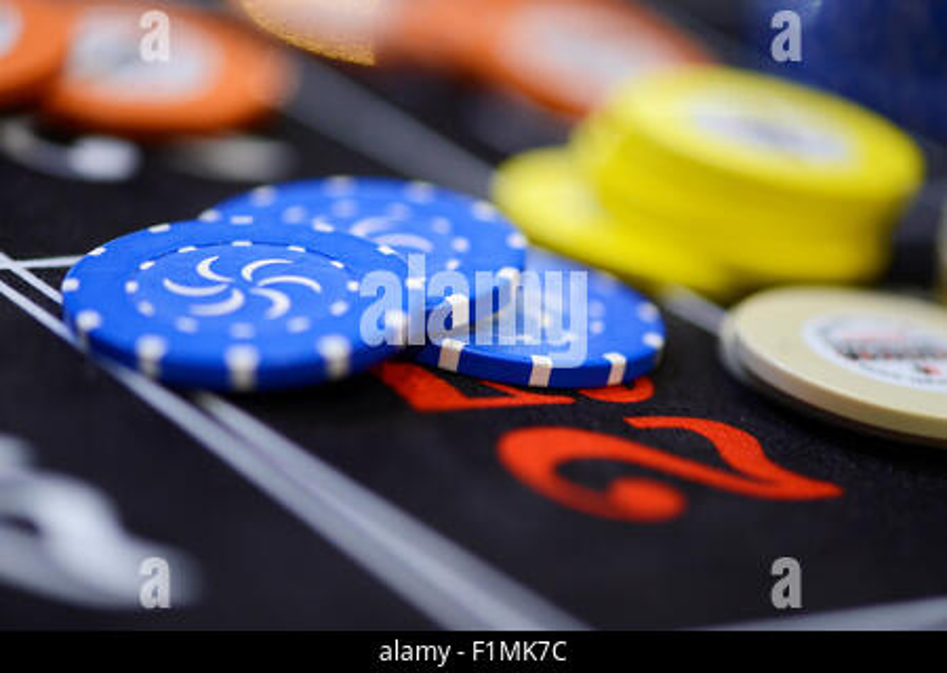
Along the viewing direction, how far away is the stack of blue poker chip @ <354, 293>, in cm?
15.6 cm
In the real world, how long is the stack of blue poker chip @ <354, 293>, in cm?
6.2 cm
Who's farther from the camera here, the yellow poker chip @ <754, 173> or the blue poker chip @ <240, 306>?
The yellow poker chip
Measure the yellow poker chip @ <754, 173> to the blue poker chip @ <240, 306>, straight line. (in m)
0.082 m
